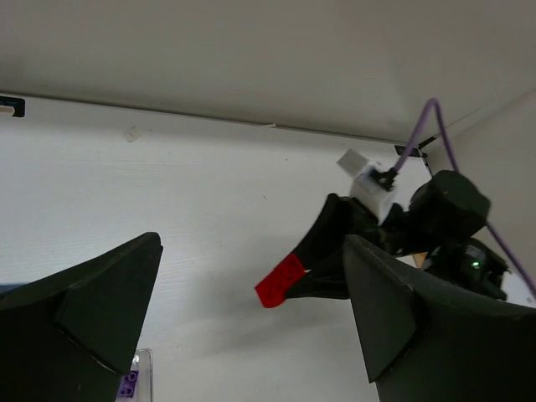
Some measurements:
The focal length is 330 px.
[request] I need to line up with the purple lego at [129, 384]. How far sideways?
[reply] Left: 17 centimeters
